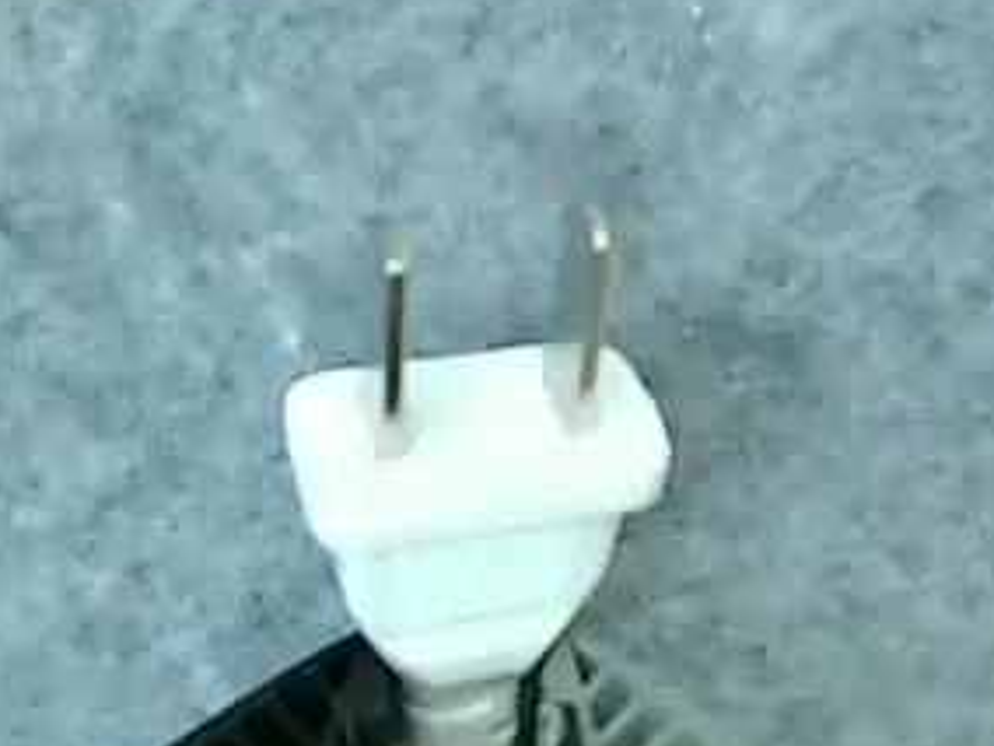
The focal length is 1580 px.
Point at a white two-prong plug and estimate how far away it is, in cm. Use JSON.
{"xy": [474, 481], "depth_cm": 10.8}
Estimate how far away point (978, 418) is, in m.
0.137
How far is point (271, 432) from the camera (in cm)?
12.4
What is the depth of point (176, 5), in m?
0.105
